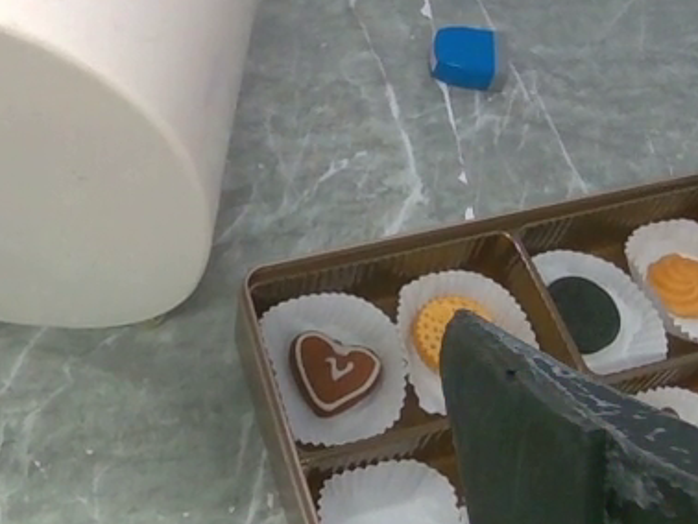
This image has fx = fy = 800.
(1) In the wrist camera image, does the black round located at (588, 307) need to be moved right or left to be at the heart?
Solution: Left
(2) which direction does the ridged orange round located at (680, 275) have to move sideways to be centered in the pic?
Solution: Left
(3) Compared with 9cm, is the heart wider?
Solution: No
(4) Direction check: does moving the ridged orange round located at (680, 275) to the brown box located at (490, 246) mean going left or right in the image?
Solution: Left
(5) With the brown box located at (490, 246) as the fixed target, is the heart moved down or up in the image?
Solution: Up
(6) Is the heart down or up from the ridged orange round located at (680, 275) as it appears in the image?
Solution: Down
